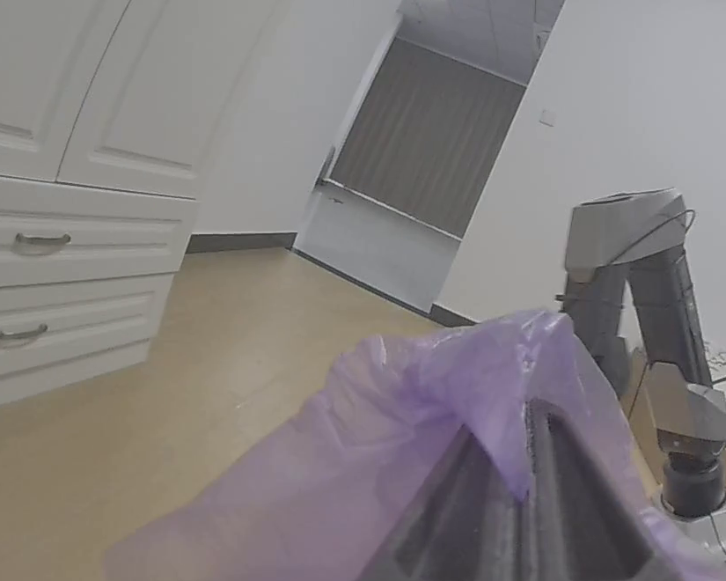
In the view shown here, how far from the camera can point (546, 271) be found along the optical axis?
7.691 feet

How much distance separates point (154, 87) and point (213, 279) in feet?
3.934

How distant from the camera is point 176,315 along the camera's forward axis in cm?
151.7

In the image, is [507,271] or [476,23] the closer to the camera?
[507,271]

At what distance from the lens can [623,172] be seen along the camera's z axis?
2096mm

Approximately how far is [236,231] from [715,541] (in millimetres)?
2232

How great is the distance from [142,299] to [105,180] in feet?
1.085

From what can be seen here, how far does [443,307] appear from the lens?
2.579m

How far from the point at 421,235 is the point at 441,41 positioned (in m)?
2.332

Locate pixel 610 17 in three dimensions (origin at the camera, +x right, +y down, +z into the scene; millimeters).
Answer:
(1313, -1498, 1951)

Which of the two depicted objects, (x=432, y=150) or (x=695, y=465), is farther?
(x=432, y=150)

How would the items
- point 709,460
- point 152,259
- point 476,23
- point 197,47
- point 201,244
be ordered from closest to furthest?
point 709,460 < point 197,47 < point 152,259 < point 201,244 < point 476,23

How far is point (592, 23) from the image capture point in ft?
6.552

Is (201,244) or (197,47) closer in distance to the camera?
(197,47)

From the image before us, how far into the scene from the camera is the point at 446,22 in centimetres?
459.1

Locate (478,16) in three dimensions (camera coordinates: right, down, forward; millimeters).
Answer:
(1145, -3017, 4345)

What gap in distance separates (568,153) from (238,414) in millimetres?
1997

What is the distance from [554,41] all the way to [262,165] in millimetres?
1702

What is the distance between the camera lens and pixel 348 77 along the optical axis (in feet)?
8.041

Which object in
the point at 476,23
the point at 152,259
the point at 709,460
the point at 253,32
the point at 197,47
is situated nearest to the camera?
the point at 709,460

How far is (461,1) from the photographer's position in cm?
427.1

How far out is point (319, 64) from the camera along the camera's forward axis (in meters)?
2.155

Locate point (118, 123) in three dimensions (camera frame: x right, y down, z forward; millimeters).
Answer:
(-457, -270, 786)
